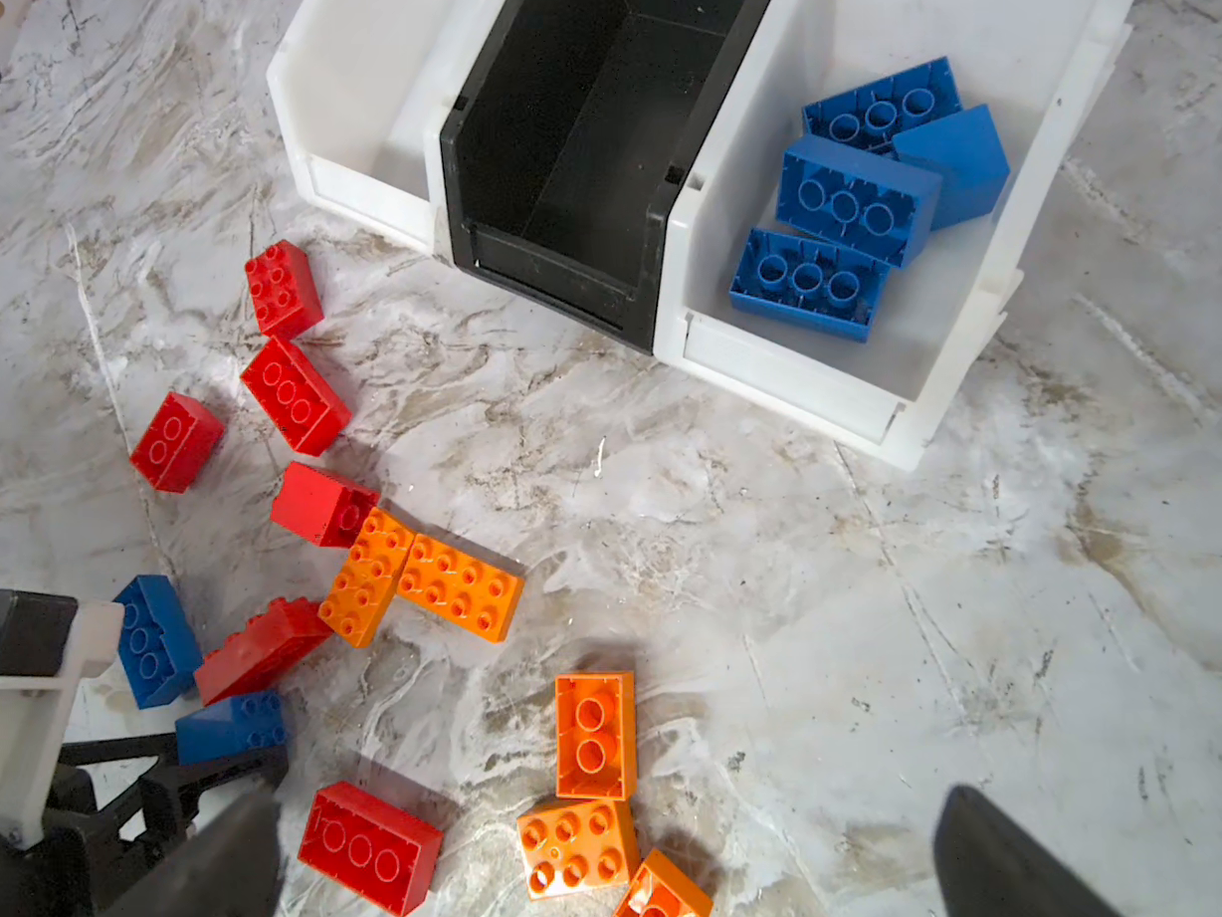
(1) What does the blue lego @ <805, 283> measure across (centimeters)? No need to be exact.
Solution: 4
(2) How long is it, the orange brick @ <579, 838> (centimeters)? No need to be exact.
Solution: 5
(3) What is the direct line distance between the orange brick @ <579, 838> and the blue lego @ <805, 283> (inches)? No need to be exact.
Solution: 10
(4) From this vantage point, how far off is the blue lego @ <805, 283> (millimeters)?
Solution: 306
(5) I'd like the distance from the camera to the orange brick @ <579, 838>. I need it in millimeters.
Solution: 290
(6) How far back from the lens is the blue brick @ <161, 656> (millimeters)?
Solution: 379
